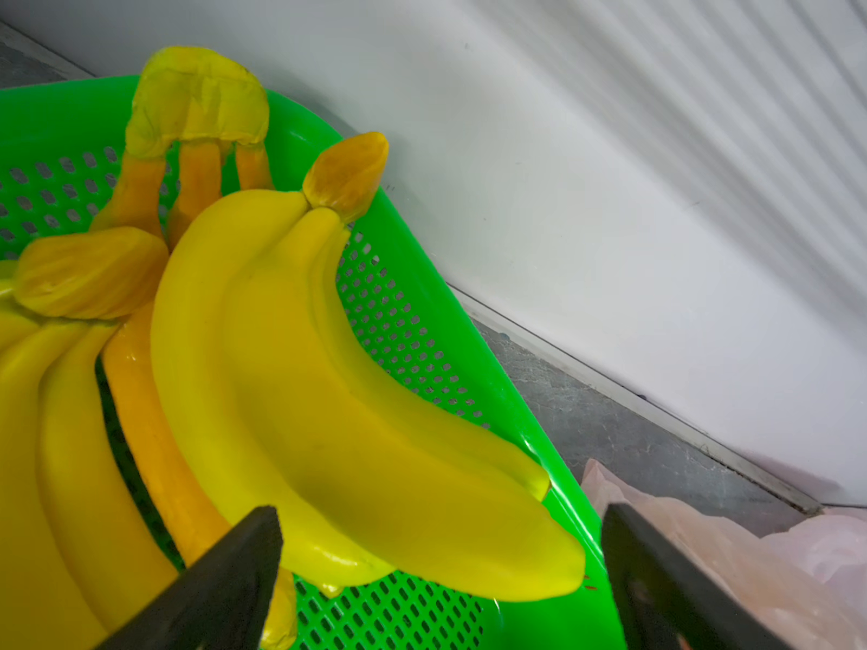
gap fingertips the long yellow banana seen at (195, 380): 8.7 cm
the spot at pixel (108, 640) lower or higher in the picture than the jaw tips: Lower
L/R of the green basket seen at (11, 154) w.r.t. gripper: Left
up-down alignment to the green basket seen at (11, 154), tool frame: Up 7.9 cm
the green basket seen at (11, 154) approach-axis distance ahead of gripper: 8.0 cm
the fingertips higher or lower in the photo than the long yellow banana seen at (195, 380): Lower
